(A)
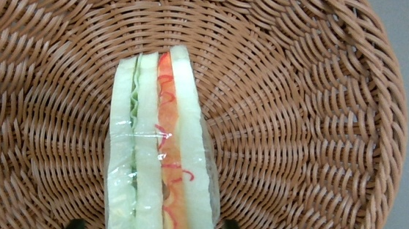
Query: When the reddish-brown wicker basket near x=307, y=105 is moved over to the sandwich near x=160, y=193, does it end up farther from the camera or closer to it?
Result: closer
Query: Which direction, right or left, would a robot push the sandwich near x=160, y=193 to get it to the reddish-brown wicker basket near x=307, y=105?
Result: right
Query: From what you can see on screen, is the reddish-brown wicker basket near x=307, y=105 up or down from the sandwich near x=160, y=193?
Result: up
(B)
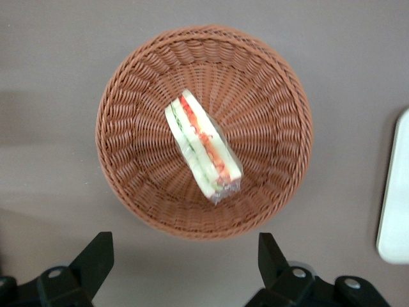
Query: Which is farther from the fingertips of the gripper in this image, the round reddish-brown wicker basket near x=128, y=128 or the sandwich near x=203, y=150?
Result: round reddish-brown wicker basket
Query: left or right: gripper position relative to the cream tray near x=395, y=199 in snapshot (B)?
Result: left
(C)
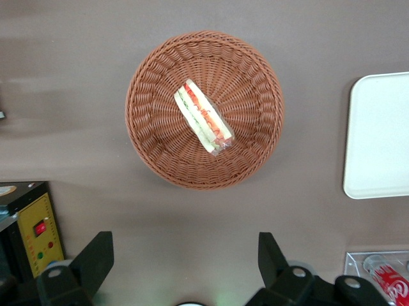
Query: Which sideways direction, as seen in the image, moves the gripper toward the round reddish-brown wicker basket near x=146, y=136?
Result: left
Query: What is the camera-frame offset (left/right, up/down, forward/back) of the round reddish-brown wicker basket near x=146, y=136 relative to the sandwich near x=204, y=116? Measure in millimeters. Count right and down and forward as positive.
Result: (-116, +27, +80)
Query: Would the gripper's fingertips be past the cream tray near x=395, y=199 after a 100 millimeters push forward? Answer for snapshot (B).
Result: No.
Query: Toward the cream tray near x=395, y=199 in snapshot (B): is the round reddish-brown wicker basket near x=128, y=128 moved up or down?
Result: down
